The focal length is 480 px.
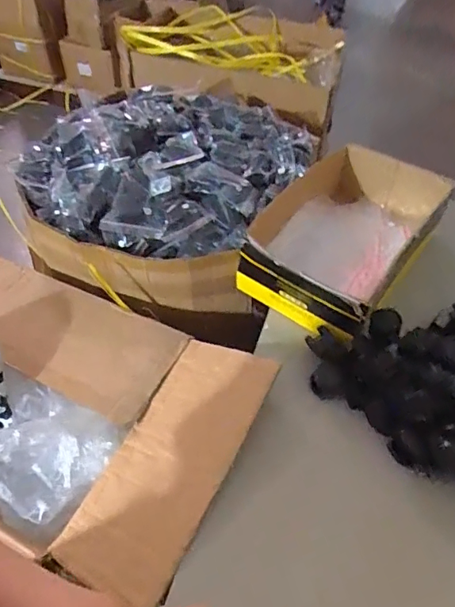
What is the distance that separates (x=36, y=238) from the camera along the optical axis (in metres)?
0.83

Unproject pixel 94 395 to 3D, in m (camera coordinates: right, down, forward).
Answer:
(-0.188, 0.131, 0.677)

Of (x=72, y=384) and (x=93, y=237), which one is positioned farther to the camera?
(x=93, y=237)

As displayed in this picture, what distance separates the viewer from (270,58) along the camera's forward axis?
1.21 metres

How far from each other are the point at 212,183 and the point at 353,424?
43.8 cm

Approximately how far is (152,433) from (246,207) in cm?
38.4

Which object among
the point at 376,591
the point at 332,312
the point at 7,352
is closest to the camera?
the point at 376,591

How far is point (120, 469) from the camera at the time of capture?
1.973ft

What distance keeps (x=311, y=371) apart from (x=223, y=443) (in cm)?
17.0

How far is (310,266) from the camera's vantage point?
758 mm

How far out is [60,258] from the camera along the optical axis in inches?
33.01

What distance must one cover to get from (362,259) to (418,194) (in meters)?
0.21

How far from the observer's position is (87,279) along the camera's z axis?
842 millimetres

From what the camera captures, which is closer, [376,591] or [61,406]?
[376,591]

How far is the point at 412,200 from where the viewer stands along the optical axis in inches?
34.95

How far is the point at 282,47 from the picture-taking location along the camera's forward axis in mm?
1255

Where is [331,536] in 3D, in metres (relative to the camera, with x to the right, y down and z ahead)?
(0.121, 0.270, 0.550)

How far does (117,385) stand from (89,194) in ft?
1.08

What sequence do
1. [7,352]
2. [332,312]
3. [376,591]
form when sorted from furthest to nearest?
[7,352], [332,312], [376,591]

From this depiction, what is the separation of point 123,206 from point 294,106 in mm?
719

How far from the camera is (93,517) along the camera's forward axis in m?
0.58

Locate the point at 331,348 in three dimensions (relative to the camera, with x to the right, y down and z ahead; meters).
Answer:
(0.145, 0.062, 0.661)

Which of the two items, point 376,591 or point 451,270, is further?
point 451,270
